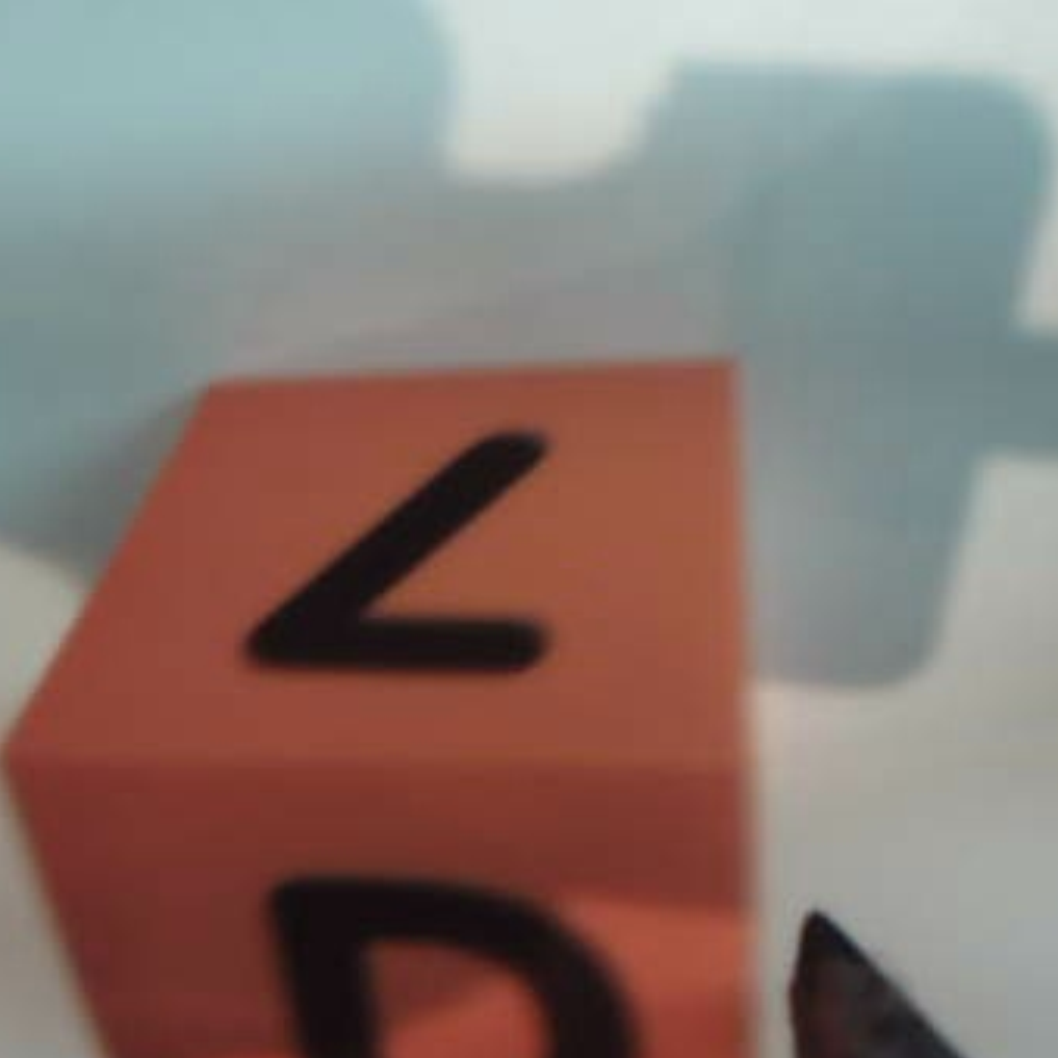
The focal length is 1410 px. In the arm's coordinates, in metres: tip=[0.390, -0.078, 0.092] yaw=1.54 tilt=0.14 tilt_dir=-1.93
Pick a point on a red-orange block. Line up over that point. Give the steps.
Red-orange block: at (379, 759)
Where the gripper would land: (310, 919)
Gap right in the picture ≈ 0.005 m
Gap up in the picture ≈ 0.015 m
Picture right, in the arm's axes = (cos(yaw), sin(yaw)) = (cos(1.54), sin(1.54)) = (0.031, 1.000)
Picture up, in the arm's axes = (-sin(yaw), cos(yaw)) = (-1.000, 0.031)
Move = gap right * picture right + gap up * picture up = 0.005 * (0.031, 1.000) + 0.015 * (-1.000, 0.031) = (-0.015, 0.005) m
Target = tip + move = (0.390, -0.078) + (-0.015, 0.005) = (0.375, -0.073) m
Length of the move = sqrt((-0.015)^2 + 0.005^2) = 0.016 m
Lined up already (within 0.02 m)? 0.016 < 0.02, so yes
